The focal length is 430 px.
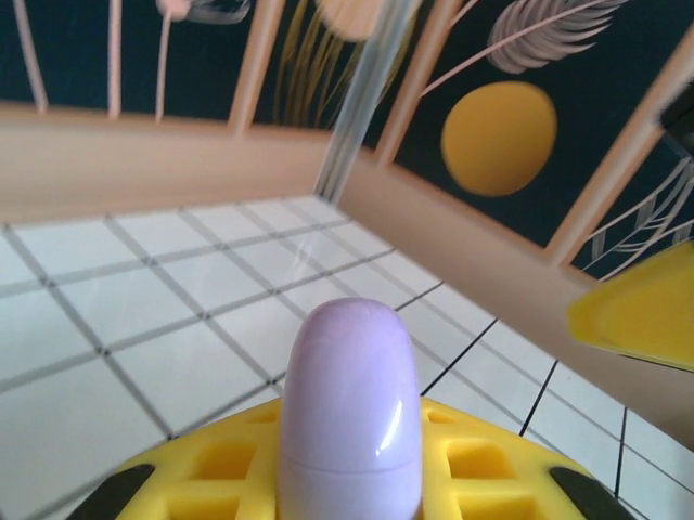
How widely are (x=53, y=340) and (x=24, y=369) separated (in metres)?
0.034

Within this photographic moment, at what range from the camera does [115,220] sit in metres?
0.511

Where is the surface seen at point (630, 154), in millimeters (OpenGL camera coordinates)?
(394, 149, -585)

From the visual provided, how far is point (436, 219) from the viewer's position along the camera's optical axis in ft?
2.518

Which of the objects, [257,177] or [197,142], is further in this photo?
[257,177]

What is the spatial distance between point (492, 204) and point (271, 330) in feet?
1.461

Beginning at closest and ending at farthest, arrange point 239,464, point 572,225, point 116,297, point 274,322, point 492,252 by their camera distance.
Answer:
1. point 239,464
2. point 116,297
3. point 274,322
4. point 572,225
5. point 492,252

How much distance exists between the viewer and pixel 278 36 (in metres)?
0.596

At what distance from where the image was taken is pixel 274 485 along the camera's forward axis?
6.0 cm

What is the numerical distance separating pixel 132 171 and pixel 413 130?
18.34 inches

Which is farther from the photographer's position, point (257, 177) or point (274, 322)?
point (257, 177)

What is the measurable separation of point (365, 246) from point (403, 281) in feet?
0.311

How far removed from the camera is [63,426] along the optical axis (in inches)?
11.29

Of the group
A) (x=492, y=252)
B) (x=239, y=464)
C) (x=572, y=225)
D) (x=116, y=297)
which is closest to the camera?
(x=239, y=464)

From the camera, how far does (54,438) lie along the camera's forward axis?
0.913 ft

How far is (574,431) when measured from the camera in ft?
1.602

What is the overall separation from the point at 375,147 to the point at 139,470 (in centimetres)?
79.5

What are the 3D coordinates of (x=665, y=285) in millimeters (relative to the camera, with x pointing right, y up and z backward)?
(96, -7, -127)

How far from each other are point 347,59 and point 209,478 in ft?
2.514

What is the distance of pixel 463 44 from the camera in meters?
0.685

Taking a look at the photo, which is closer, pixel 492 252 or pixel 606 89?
pixel 606 89

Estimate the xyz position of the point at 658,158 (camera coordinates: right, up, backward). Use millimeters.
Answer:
(420, 139, -567)

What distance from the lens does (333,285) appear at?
0.567m
